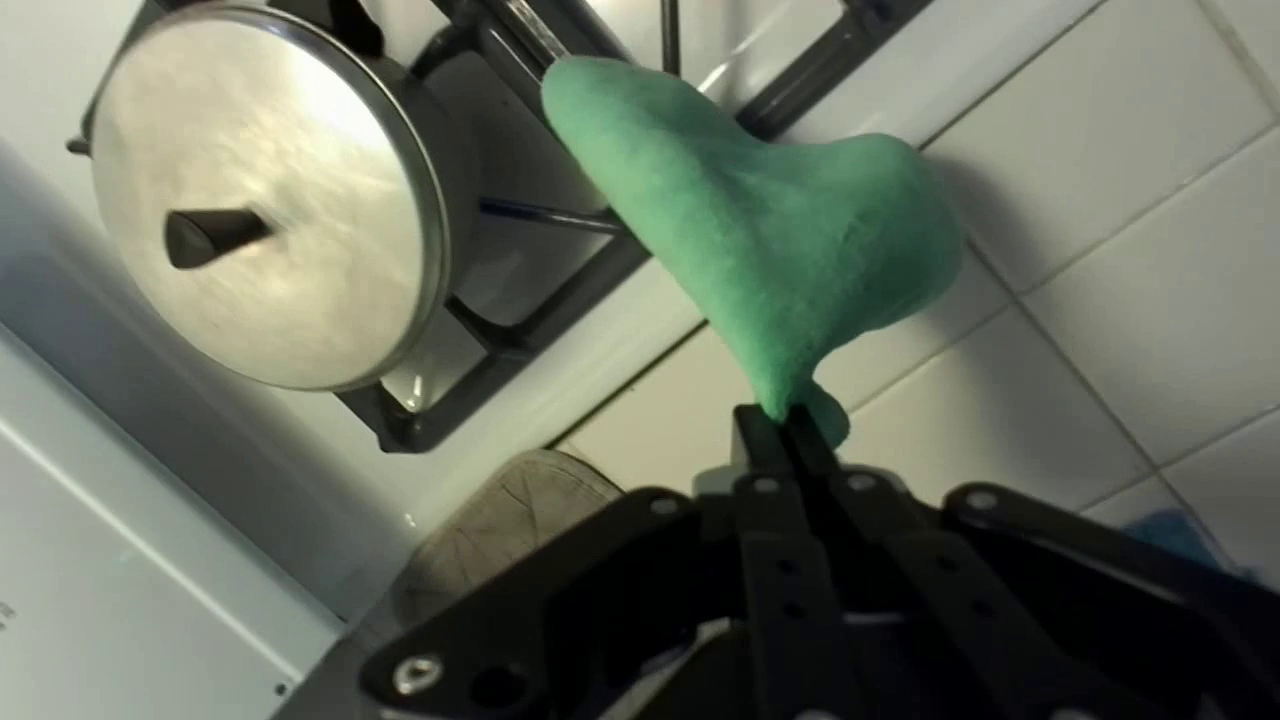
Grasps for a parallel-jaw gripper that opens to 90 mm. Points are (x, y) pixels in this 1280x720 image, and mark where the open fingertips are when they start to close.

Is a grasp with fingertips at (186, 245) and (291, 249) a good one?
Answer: Yes

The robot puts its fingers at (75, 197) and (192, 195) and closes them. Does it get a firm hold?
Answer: No

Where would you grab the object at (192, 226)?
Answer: [[207, 172], [255, 276]]

